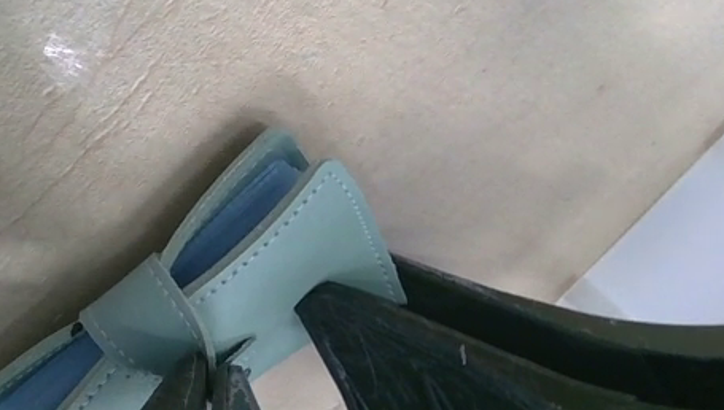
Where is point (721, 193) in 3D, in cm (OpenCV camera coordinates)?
(15.1, -0.4, 31.9)

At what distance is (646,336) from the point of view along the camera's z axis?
188 mm

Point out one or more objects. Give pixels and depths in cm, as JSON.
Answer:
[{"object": "card holder", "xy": [280, 247], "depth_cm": 15.8}]

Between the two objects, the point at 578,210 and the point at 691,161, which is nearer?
the point at 578,210

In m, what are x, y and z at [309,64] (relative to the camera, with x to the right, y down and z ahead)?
(-0.012, -0.030, 0.152)

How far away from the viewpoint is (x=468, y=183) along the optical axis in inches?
8.92

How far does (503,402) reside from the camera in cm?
16.2

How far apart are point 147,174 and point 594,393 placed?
111 mm

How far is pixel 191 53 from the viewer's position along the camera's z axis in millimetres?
131

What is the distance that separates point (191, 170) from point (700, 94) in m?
0.216

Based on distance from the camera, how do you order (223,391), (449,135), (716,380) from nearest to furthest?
(223,391)
(716,380)
(449,135)

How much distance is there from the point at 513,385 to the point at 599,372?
3.5 centimetres

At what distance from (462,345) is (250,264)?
55 millimetres

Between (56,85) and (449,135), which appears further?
(449,135)

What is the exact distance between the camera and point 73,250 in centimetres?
14.4

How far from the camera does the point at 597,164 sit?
27.3cm

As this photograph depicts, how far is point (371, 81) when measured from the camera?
0.168m

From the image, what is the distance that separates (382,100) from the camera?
0.175 m
